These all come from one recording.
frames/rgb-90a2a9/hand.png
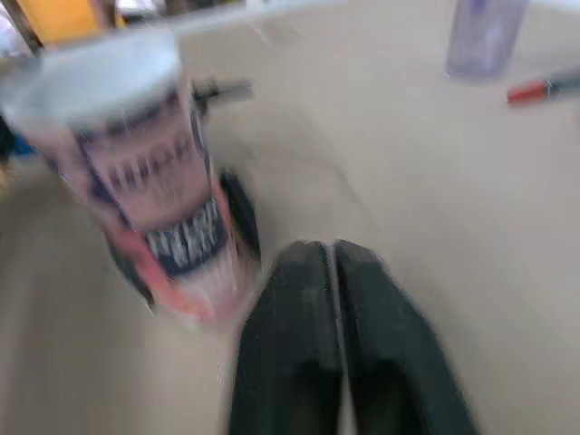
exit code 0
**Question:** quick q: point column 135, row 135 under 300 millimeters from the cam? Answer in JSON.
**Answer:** {"result": true}

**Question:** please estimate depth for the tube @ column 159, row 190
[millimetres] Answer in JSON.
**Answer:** {"result_mm": 143}

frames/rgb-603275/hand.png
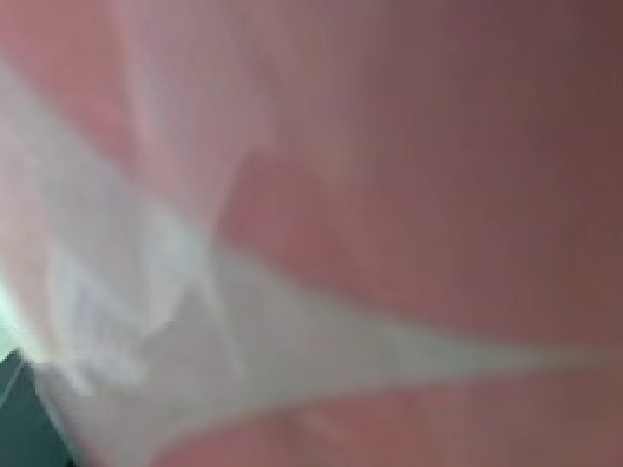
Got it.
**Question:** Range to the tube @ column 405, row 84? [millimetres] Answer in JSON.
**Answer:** {"result_mm": 42}

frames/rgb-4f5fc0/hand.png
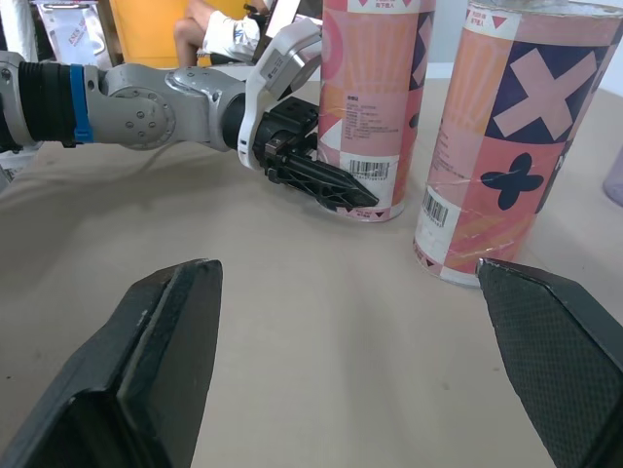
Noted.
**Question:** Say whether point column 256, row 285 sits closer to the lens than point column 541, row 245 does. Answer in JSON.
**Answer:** {"result": true}

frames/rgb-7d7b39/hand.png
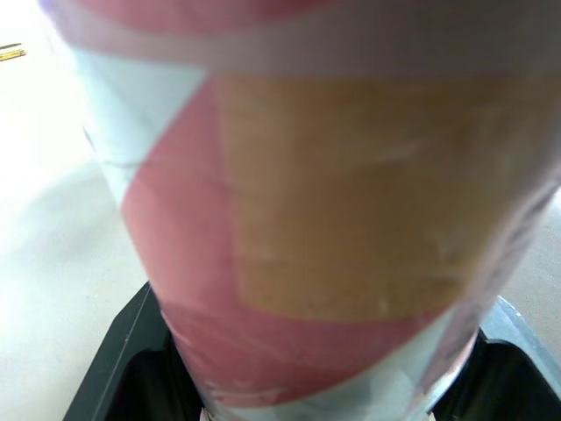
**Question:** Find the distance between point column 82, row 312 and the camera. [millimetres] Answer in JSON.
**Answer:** {"result_mm": 116}

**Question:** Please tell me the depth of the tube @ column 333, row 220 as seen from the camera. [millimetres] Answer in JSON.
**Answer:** {"result_mm": 50}

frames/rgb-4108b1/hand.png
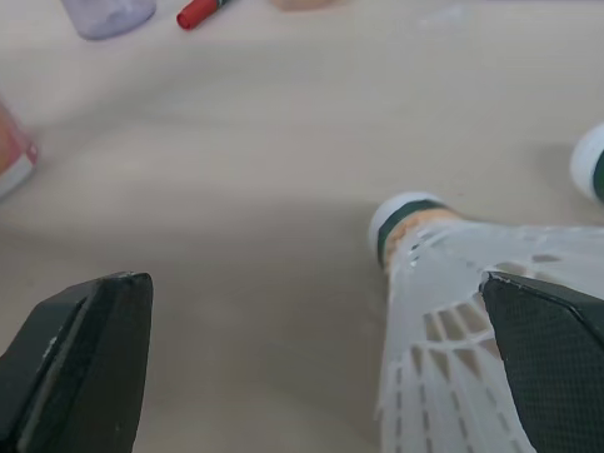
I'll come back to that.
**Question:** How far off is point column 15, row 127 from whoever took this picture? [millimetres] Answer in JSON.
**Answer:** {"result_mm": 231}

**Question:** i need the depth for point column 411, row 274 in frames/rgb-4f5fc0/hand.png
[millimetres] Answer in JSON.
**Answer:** {"result_mm": 238}

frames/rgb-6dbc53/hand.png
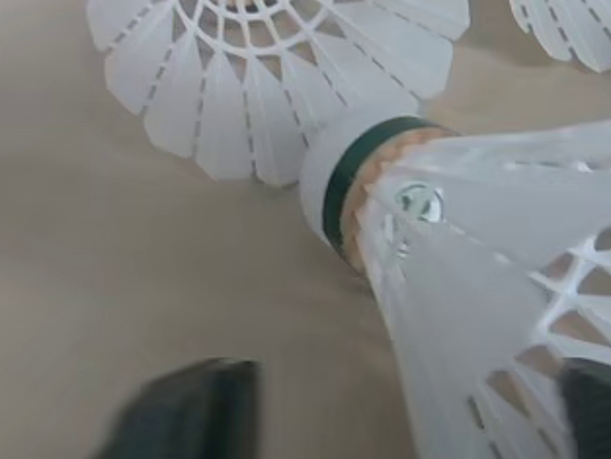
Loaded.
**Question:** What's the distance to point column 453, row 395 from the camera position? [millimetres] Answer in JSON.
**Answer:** {"result_mm": 103}

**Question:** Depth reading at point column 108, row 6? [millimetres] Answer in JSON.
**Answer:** {"result_mm": 146}

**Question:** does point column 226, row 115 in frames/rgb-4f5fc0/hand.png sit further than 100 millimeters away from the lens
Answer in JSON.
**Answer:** {"result": true}

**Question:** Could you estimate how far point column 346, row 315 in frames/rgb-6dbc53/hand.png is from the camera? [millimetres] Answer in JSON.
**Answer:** {"result_mm": 127}

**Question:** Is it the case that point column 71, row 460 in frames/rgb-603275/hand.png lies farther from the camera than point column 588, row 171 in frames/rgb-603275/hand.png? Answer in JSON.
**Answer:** {"result": true}

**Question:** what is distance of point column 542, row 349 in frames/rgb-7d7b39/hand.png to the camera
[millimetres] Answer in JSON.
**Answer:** {"result_mm": 61}

